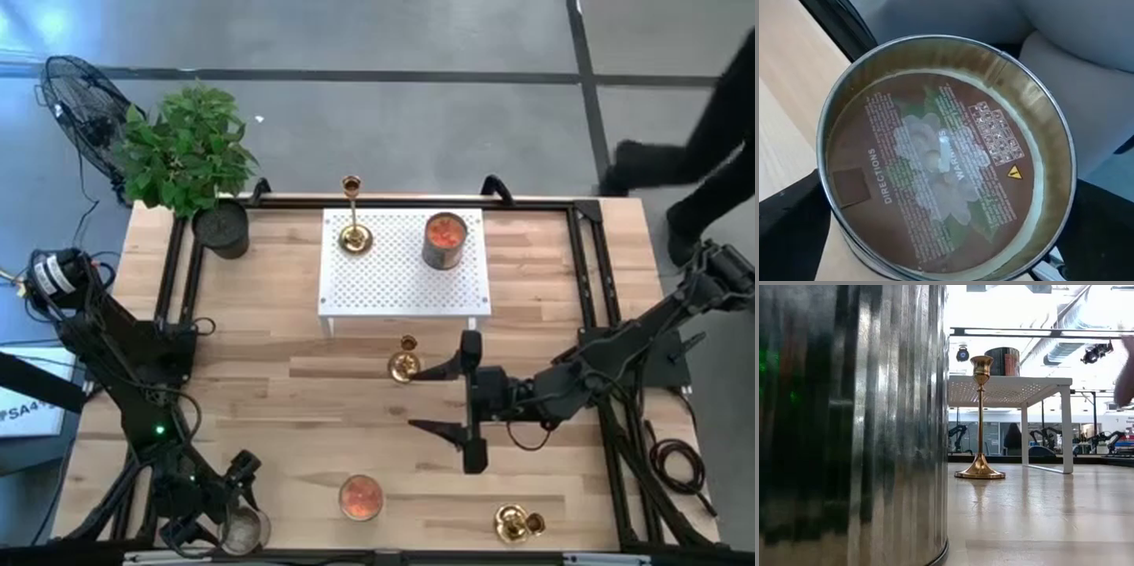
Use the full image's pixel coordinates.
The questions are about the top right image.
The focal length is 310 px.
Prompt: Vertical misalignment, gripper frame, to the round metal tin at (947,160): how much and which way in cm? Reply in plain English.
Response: Shift 1.4 cm up to line up.

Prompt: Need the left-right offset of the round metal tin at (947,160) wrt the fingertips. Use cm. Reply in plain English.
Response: Should be 0.2 cm to the right.

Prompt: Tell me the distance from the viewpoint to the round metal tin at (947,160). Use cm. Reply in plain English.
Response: I'd say 10.0 cm.

